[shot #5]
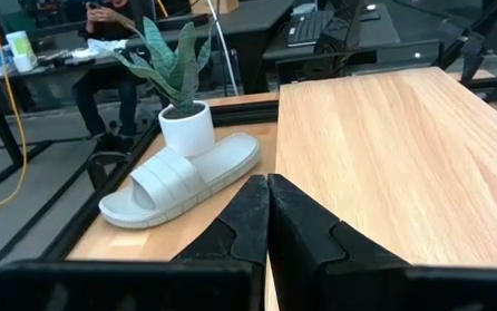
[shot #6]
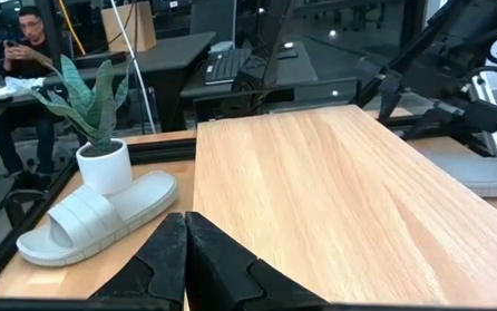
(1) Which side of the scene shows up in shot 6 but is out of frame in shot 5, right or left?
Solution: Right
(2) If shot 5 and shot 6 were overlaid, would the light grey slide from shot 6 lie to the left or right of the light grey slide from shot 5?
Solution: Left
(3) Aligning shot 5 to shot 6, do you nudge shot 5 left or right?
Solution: Left
